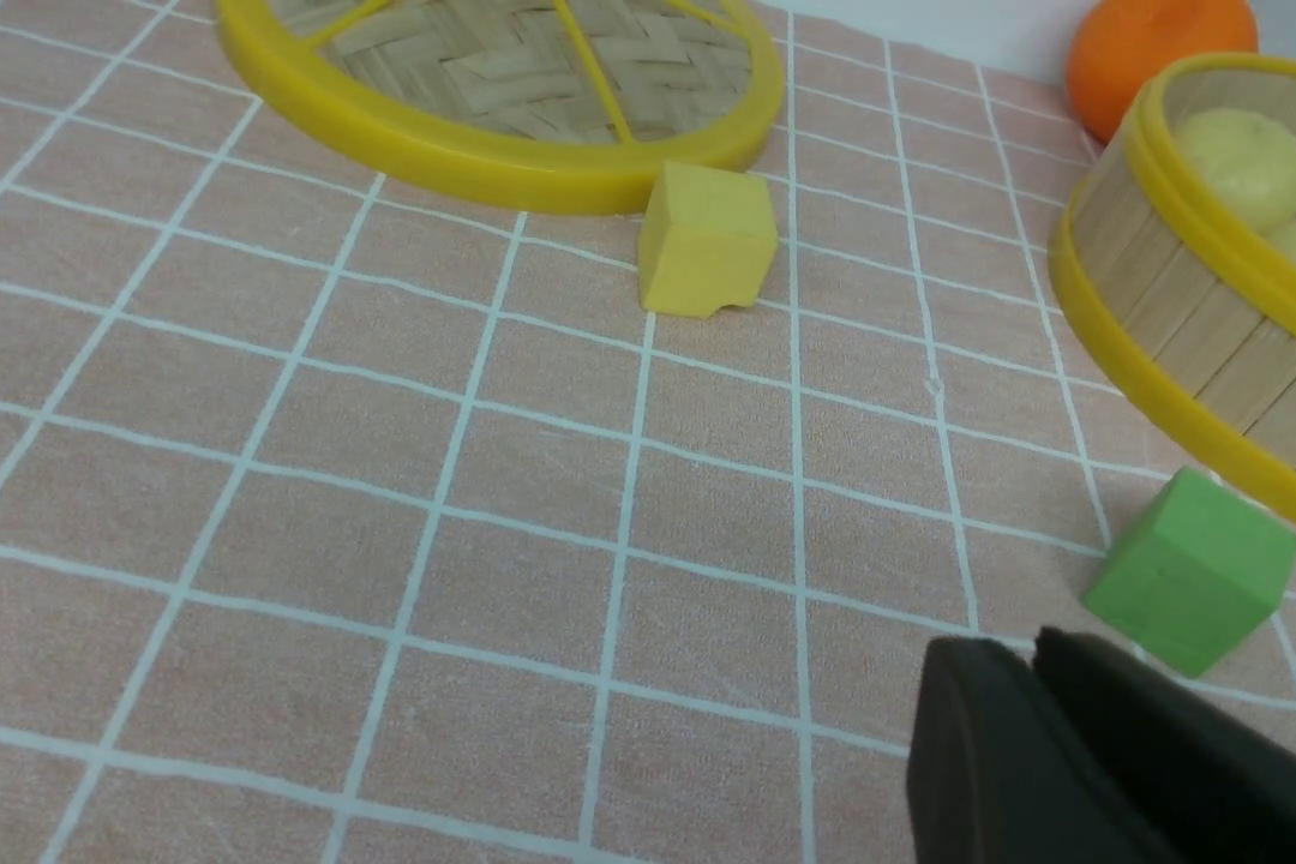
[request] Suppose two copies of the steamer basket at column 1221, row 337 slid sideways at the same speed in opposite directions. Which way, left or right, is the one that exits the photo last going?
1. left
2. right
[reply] 1
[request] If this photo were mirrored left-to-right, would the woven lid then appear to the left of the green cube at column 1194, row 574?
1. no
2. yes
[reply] 1
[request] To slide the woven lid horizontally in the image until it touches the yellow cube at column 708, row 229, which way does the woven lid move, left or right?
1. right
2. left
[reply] 1
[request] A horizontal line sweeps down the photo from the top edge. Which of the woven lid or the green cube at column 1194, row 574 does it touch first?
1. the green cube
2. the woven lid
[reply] 2
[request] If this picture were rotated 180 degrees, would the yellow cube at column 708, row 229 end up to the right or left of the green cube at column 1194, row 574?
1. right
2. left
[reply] 1
